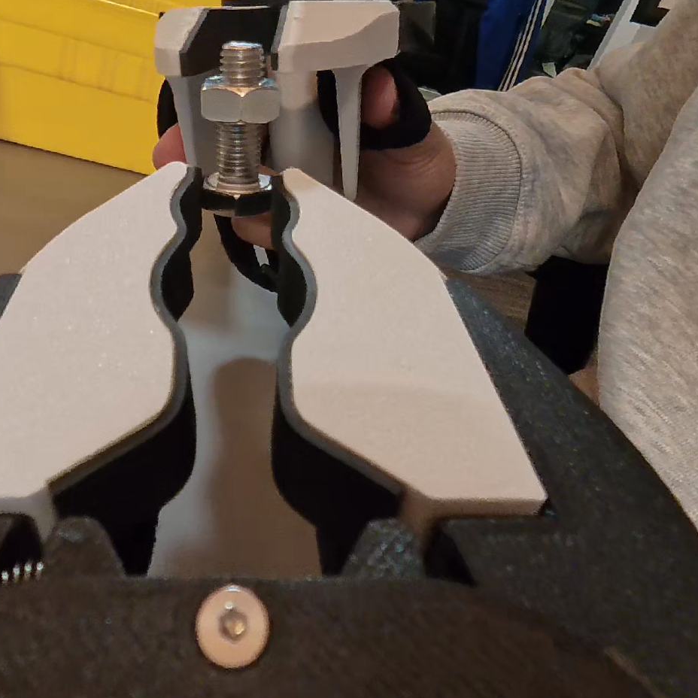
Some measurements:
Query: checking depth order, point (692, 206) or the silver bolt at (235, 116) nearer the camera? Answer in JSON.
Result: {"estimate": "silver bolt at (235, 116)"}
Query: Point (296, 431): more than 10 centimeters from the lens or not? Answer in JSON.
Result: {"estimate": false}
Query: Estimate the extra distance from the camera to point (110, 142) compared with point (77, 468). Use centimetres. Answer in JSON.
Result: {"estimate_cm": 27.3}
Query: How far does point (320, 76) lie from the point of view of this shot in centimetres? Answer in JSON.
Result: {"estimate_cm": 17.0}
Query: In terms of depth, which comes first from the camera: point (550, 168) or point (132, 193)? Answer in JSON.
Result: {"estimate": "point (132, 193)"}
